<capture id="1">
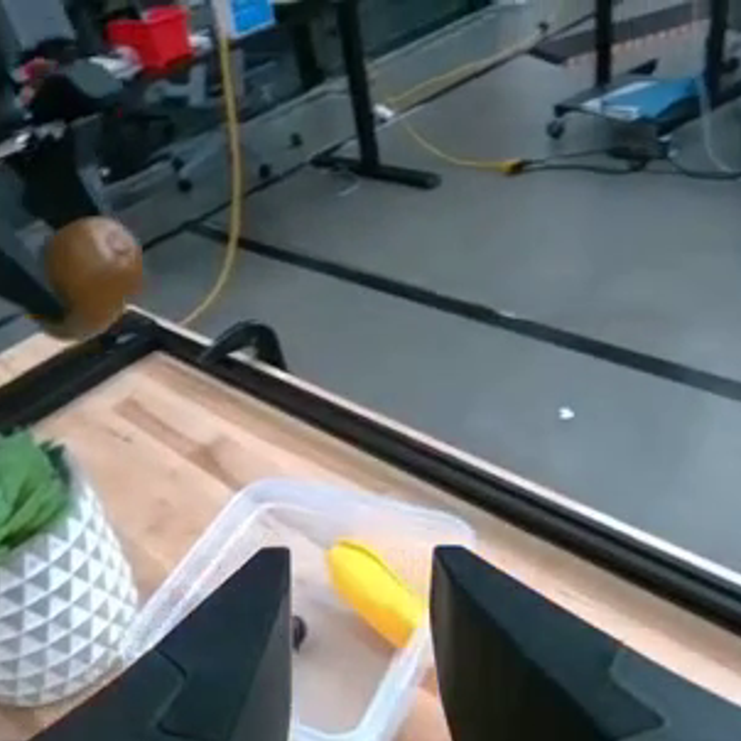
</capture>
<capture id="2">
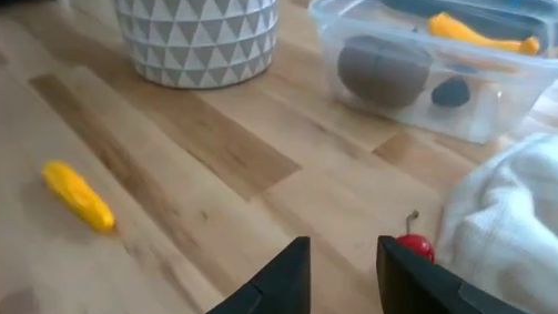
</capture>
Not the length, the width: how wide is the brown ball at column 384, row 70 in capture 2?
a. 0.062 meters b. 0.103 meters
a.

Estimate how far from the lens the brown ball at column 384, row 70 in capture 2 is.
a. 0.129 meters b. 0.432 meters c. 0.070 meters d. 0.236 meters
d.

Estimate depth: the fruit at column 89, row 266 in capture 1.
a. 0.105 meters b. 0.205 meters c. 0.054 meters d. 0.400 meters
d.

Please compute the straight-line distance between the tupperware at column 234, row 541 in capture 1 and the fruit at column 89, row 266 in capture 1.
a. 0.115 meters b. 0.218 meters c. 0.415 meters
b.

